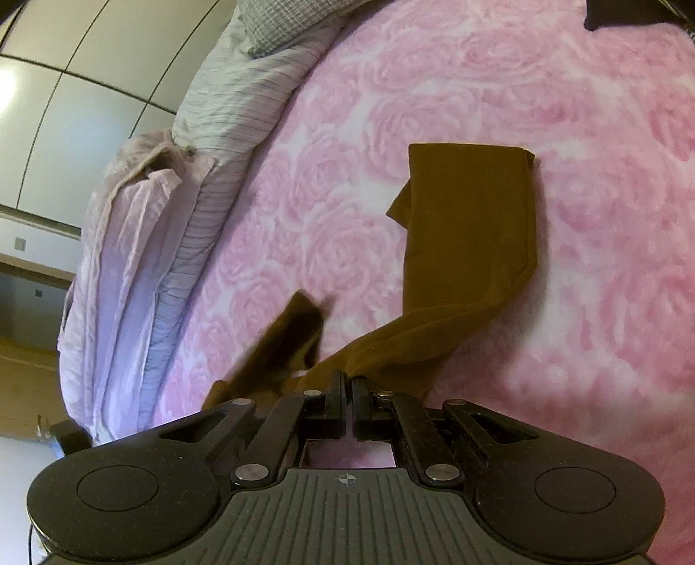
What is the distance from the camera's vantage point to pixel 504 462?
2.12 inches

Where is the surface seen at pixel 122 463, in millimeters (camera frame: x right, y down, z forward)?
(-44, 35, 49)

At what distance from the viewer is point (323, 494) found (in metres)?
0.050

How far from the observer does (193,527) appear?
0.123ft

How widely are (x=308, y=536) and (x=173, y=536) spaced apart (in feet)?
0.072

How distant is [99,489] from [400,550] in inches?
2.17

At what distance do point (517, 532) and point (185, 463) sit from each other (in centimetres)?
6.4

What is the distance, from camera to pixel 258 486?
5.2 cm

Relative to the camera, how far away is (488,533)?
0.037 m

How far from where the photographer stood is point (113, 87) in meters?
1.211

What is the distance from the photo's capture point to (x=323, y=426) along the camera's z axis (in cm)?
8.9

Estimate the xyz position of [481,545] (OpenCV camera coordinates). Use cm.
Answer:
(2.3, 4.0, 3.5)

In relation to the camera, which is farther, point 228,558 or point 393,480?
point 393,480

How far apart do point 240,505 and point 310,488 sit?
13 mm

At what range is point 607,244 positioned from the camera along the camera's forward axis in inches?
5.79

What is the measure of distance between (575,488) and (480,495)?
0.021 m

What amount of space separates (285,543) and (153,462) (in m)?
0.034

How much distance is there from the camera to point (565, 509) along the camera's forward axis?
36mm

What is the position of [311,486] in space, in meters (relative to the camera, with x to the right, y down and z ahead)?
(-0.004, 0.036, 0.052)
